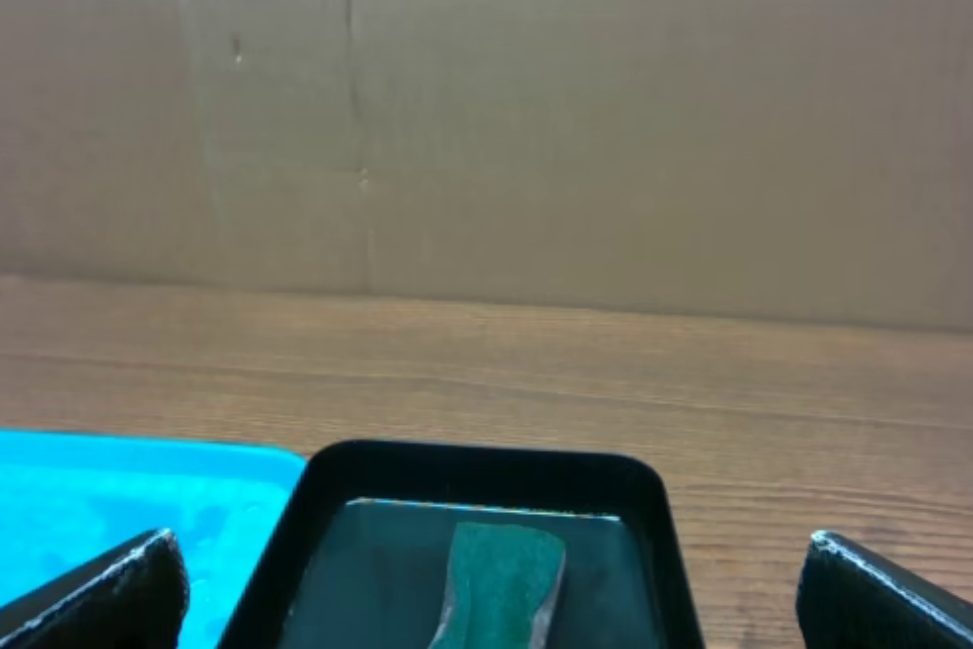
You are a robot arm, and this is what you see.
Ignoring left-right and up-down, how far ahead of the fingers along the gripper's axis is the sponge at pixel (495, 600)?
[a] 12.9 centimeters
[b] 26.1 centimeters
[a]
Report the sponge at pixel (495, 600)'s offset above or below the gripper's aim line in the gripper's frame.
[a] down 14.8 centimeters
[b] up 14.8 centimeters
[a]
Where does the sponge at pixel (495, 600) sit laterally compared with the fingertips, in cm?
right 0.2 centimeters
